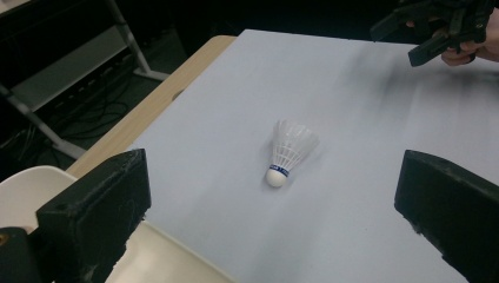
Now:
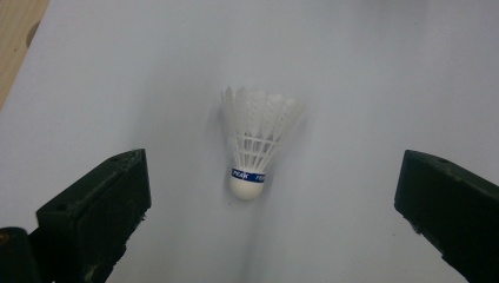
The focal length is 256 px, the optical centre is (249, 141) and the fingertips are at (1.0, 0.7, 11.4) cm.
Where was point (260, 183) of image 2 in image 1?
[285, 176]
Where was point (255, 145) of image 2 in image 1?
[286, 151]
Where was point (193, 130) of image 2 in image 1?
[251, 149]
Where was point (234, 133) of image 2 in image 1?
[276, 144]
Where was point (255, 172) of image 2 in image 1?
[283, 167]
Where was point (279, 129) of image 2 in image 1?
[301, 145]
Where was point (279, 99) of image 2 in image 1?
[303, 128]
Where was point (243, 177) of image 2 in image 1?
[276, 168]
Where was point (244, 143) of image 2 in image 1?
[280, 149]
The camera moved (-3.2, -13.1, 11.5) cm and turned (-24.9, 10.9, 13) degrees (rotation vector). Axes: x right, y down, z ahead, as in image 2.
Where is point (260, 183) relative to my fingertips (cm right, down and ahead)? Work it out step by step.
Match in image 1: (285, 176)
Lens distortion: small
Corrected for the turn = (285, 176) rotated by (24.9, -10.9, -13) degrees = (230, 59)
Disparity in y = 59 - 183 = -124 px
Pixels from centre = 59 - 141 = -82 px
Depth = (focal length * move down - pixels from centre * move ahead) / disparity = (256 * (-13.1) - (-82) * 11.5) / (-124) = (-3353.6 - (-943)) / (-124) = -2410.6 / (-124) = 19.4 cm
Right of the camera = (x - centre x) * depth / focal length = (260 - 249) * 19.4 / 256 = 0.8 cm
Down from the camera = (y - centre y) * depth / focal length = (183 - 141) * 19.4 / 256 = 3.2 cm
From the fingertips = (right, down, depth) - fingertips = (0.8, 3.2, 19.4) - (1.0, 0.7, 11.4) = (-0.2, 2.5, 8.0) cm
If I closed now, would that point be between the fingertips? no
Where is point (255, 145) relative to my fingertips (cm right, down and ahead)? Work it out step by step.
Match in image 1: (286, 151)
Lens distortion: small
Corrected for the turn = (286, 151) rotated by (24.9, -10.9, -13) degrees = (226, 31)
Disparity in y = 31 - 145 = -114 px
Pixels from centre = 31 - 141 = -110 px
Depth = (focal length * move down - pixels from centre * move ahead) / disparity = (256 * (-13.1) - (-110) * 11.5) / (-114) = (-3353.6 - (-1265)) / (-114) = -2088.6 / (-114) = 18.3 cm
Right of the camera = (x - centre x) * depth / focal length = (255 - 249) * 18.3 / 256 = 0.4 cm
Down from the camera = (y - centre y) * depth / focal length = (145 - 141) * 18.3 / 256 = 0.3 cm
From the fingertips = (right, down, depth) - fingertips = (0.4, 0.3, 18.3) - (1.0, 0.7, 11.4) = (-0.6, -0.4, 6.9) cm
If I closed now, would that point be between the fingertips? no
